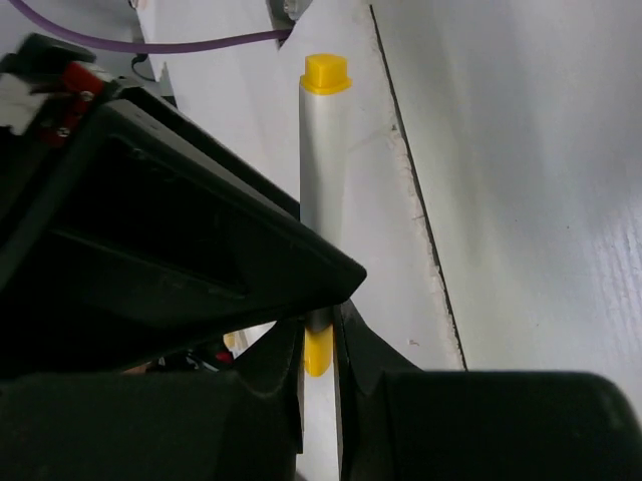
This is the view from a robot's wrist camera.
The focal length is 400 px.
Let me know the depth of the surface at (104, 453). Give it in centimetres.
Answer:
3.0
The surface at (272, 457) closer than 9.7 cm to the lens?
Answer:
Yes.
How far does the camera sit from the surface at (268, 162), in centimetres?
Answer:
45.7
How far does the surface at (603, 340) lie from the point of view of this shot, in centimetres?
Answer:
19.8
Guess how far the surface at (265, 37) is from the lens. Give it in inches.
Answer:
15.5
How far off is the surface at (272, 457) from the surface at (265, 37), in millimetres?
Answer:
417
